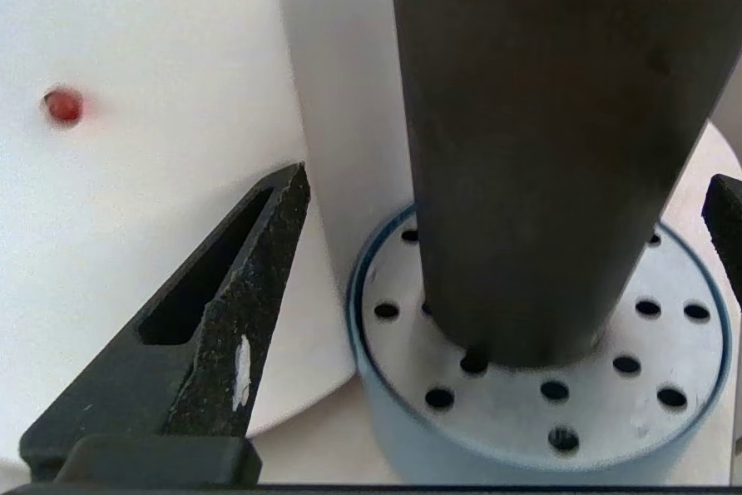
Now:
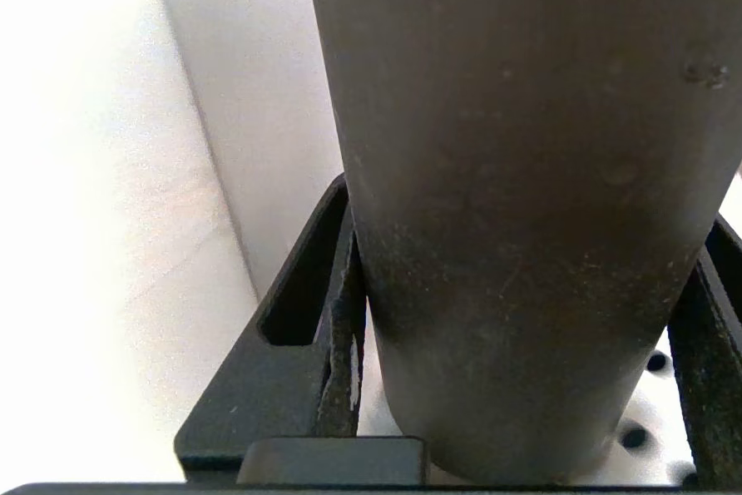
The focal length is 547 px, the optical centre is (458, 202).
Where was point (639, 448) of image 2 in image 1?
[632, 381]
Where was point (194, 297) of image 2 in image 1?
hidden
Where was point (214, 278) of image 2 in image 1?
hidden
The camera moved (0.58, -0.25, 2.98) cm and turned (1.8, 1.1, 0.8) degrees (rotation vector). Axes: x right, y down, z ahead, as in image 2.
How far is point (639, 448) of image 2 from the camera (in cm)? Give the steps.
In image 1: (632, 381)
Lens distortion: small
With the camera's turn undone = (632, 381) rotated by (-1.8, -1.1, -0.8) degrees = (625, 397)
Shift in y = 397 - 448 = -51 px
Pixels from centre = 397 - 202 = 195 px
Depth = (focal length * move down - pixels from centre * move ahead) / shift = (547 * (-0.25) - 195 * 2.98) / (-51) = (-136.75 - 581.1) / (-51) = -717.85 / (-51) = 14.1 cm
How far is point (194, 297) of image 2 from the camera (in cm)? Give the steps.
In image 1: hidden, so can't triangulate
Estimated depth: about 12.2 cm
